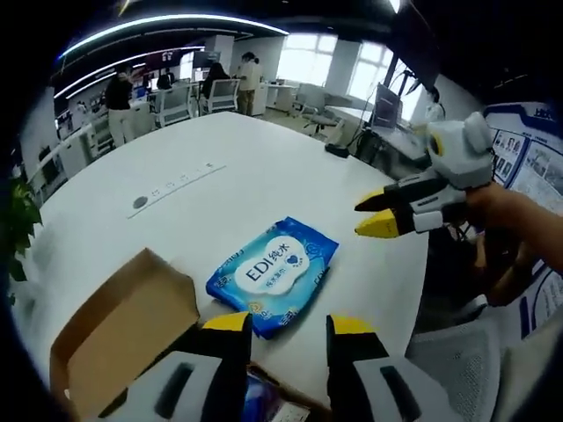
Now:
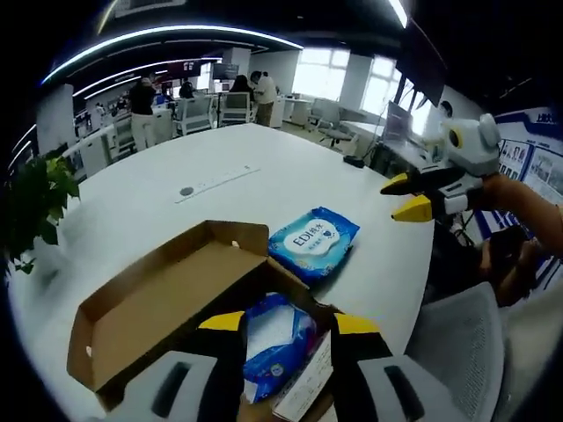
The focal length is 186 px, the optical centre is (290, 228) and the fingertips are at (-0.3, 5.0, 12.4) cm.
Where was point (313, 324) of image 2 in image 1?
[267, 393]
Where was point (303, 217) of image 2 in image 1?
[262, 236]
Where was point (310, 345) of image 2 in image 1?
[264, 411]
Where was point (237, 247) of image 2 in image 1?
[173, 293]
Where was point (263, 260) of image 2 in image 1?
[193, 322]
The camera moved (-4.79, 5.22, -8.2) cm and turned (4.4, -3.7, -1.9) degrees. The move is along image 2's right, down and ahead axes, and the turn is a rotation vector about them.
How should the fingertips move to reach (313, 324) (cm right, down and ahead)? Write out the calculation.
In image 1: (267, 393)
Lens distortion: too large to triangulate
Depth by eye ≈ 19.9 cm
Right of the camera ≈ 2.8 cm
Down from the camera ≈ 11.5 cm
From the fingertips = (right, down, depth) - fingertips = (2.8, 11.5, 19.9) - (-0.3, 5.0, 12.4) = (3.1, 6.5, 7.5) cm
Is that point where the fingertips would close? no
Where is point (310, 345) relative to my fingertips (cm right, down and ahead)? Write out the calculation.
In image 1: (264, 411)
Lens distortion: too large to triangulate
Depth by eye ≈ 18.0 cm
Right of the camera ≈ 2.3 cm
Down from the camera ≈ 13.2 cm
From the fingertips = (right, down, depth) - fingertips = (2.3, 13.2, 18.0) - (-0.3, 5.0, 12.4) = (2.6, 8.2, 5.6) cm
Is that point where the fingertips would close? no
